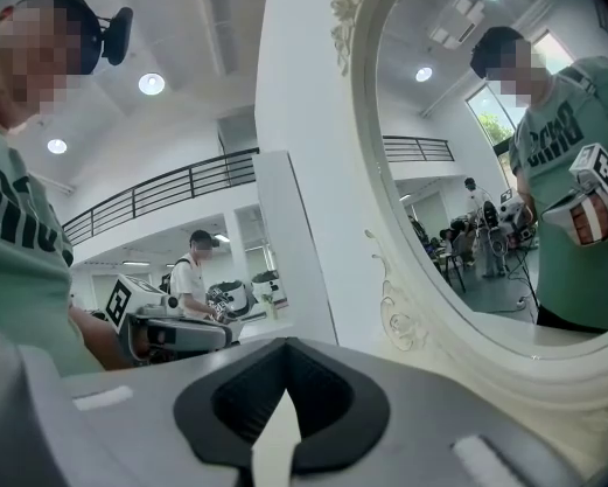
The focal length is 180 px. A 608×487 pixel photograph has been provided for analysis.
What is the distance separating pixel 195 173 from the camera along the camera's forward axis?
121.69 inches

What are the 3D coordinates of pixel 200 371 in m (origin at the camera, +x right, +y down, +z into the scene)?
(-0.046, 0.058, 0.060)

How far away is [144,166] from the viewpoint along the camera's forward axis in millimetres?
2963

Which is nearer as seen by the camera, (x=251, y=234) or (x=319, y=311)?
(x=319, y=311)

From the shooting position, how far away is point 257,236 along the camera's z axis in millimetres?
3498

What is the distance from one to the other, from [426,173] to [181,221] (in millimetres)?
5687

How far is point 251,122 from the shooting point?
3.48 m

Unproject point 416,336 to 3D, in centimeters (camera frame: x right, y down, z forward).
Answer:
(23.8, 19.2, 31.3)

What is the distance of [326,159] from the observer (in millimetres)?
557

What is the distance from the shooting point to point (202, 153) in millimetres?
3196

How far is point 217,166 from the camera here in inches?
126.22

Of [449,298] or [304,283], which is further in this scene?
[304,283]

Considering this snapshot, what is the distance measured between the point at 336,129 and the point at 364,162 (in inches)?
6.44

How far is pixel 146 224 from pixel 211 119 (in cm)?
271.3

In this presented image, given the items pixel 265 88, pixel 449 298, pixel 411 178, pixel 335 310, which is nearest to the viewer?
pixel 449 298

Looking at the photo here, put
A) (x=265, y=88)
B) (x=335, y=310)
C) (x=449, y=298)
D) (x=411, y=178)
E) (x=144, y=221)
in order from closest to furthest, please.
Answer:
(x=449, y=298) < (x=335, y=310) < (x=265, y=88) < (x=144, y=221) < (x=411, y=178)

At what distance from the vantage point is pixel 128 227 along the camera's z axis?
2.75 m

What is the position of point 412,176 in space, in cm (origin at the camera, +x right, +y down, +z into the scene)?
(262.3, -160.5, 383.3)

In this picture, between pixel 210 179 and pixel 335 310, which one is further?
pixel 210 179

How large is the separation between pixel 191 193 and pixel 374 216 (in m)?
3.65

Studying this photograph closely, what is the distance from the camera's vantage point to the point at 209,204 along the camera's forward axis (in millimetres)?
2977

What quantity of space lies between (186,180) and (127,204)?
1561 mm

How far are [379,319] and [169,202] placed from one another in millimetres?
3996
